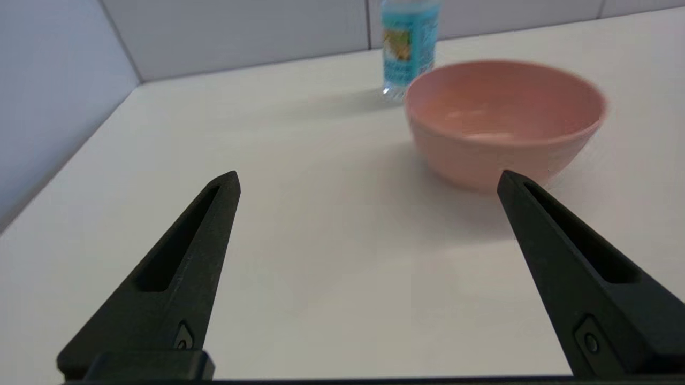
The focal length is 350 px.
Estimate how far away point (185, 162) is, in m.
0.39
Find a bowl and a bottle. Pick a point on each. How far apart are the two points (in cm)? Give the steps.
Bowl: at (505, 115), depth: about 33.6 cm
Bottle: at (408, 15), depth: about 36.8 cm
Gap in the image plane: about 14.6 cm
Depth gap = 36.8 - 33.6 = 3.2 cm
Total distance = sqrt(gap in the image plane^2 + depth gap^2) = sqrt(14.6^2 + 3.2^2) = 14.9 cm
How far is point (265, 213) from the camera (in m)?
0.31
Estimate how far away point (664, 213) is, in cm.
25.9
